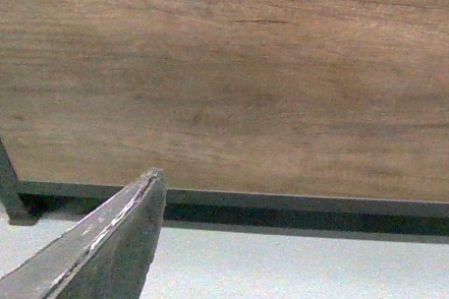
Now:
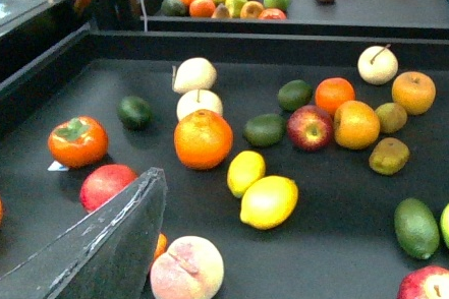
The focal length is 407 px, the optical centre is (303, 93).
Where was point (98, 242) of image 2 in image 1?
on the gripper
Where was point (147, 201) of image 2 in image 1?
on the gripper
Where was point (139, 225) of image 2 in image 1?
on the gripper
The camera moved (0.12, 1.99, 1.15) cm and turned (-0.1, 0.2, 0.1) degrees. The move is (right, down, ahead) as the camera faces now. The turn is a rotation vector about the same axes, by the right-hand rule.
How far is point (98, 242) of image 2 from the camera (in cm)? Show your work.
In image 1: it moves with the camera, so can't triangulate
Depth ≈ 7.3 cm
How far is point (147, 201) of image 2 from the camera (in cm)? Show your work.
In image 1: it moves with the camera, so can't triangulate
Depth ≈ 8.9 cm
